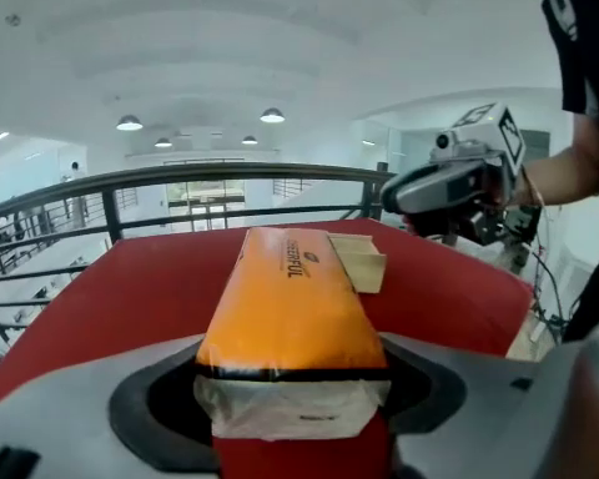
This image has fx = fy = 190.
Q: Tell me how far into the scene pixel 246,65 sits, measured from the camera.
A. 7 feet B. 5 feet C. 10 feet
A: C
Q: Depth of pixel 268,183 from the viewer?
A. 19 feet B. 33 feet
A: A
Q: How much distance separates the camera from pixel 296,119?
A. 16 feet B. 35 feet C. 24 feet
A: A
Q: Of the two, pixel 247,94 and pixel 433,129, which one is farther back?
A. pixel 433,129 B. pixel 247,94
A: B
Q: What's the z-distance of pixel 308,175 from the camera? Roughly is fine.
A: 3 feet.
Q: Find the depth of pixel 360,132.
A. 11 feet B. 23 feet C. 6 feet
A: A
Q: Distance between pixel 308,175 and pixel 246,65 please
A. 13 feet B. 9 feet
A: A
